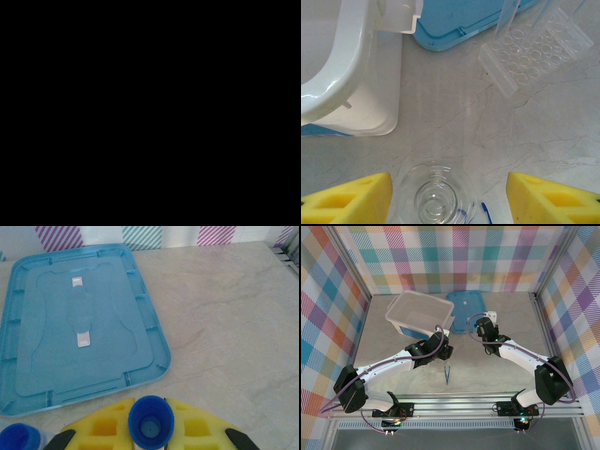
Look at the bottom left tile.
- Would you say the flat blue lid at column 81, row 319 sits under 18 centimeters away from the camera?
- no
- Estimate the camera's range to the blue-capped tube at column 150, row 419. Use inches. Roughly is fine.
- 3 inches
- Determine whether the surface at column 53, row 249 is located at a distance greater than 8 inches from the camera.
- yes
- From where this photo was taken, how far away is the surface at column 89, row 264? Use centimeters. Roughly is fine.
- 39 centimeters
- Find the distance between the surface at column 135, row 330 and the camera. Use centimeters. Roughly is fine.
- 30 centimeters
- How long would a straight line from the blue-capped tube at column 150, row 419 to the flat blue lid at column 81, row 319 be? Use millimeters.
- 272 millimeters
